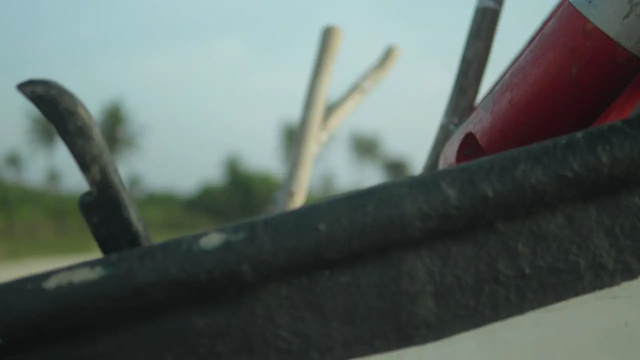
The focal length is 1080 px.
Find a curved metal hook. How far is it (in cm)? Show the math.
Location: (94, 166)
Edges: (45, 79), (132, 247)
Size in the image = √((132 − 45)² + (247 − 79)²) = 189 px
Real size ≈ 18.0 cm
Depth = focal length × real size ÷ size in the image = 1080 × 18.0 ÷ 189 = 102.9 cm
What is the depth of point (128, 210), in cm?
103.2
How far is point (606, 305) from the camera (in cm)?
101.2
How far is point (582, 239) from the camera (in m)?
0.987
